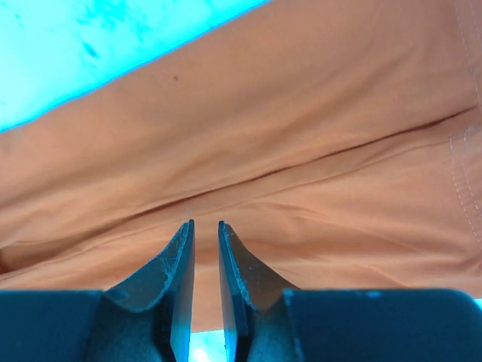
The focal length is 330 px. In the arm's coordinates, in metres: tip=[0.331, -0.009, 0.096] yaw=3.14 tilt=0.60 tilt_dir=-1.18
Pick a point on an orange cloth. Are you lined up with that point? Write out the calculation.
Orange cloth: pixel (316, 124)
Going straight down, the gripper lands at: (237, 178)
Gap right in the picture ≈ 0.048 m
Gap up in the picture ≈ 0.037 m
Picture right, in the arm's axes = (cos(yaw), sin(yaw)) = (cos(3.14), sin(3.14)) = (-1.000, 0.002)
Picture up, in the arm's axes = (-sin(yaw), cos(yaw)) = (-0.002, -1.000)
Move = gap right × picture right + gap up × picture up = 0.048 × (-1.000, 0.002) + 0.037 × (-0.002, -1.000) = (-0.048, -0.037) m
Target = tip + move = (0.331, -0.009) + (-0.048, -0.037) = (0.283, -0.046) m
Distance to move = √((-0.048)² + (-0.037)²) = 0.061 m
Lined up (within 0.02 m)? 0.061 ≥ 0.02, so no
